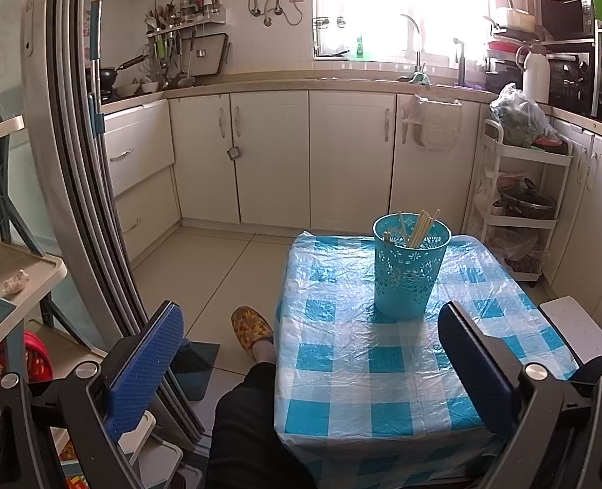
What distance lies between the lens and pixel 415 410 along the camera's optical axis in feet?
1.230

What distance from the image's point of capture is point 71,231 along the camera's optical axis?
0.351 meters

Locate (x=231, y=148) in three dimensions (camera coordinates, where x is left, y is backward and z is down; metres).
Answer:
(0.330, -1.418, -0.448)

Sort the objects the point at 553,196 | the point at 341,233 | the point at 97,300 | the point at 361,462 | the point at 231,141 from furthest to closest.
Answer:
the point at 341,233
the point at 231,141
the point at 553,196
the point at 97,300
the point at 361,462

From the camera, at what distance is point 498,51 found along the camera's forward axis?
109.7cm

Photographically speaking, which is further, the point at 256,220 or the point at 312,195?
the point at 256,220

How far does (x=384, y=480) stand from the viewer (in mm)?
403

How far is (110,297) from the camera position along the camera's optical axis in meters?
0.439

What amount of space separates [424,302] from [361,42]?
161.3 cm

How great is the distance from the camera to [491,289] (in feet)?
1.911

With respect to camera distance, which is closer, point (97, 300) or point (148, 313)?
point (97, 300)

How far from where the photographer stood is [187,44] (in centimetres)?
156.2

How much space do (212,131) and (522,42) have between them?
1.605 meters

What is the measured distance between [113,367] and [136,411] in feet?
0.050

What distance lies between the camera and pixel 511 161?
1118 millimetres

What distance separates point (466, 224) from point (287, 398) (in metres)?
1.234

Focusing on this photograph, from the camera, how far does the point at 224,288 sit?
1301mm

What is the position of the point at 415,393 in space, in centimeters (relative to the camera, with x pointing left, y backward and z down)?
(-16.3, -40.1, 21.9)

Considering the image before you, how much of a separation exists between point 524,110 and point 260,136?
1114 millimetres

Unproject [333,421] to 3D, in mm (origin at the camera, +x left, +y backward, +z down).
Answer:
(-41, -372, 237)

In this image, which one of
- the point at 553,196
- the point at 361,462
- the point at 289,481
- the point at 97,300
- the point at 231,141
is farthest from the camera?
the point at 231,141

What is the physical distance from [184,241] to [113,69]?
98.3 centimetres
